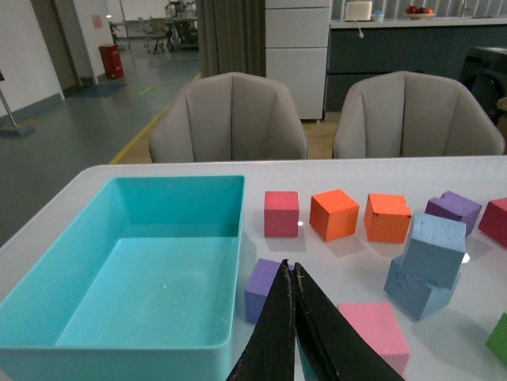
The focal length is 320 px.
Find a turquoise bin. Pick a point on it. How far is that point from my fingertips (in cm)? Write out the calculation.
Where the fingertips would meet: at (281, 261), depth ≈ 10.2 cm
Turquoise bin: at (143, 263), depth ≈ 50.7 cm
Ahead = object depth - fingertip depth = 50.7 - 10.2 = 40.5 cm
Right of the fingertips ≈ -18.5 cm
Down from the fingertips ≈ 8.8 cm
Straight-line distance = √(ahead² + right² + down²) = √(40.5² + (-18.5)² + 8.8²) = 45.4 cm
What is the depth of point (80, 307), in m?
0.433
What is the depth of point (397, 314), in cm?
41.1
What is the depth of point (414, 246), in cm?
36.9
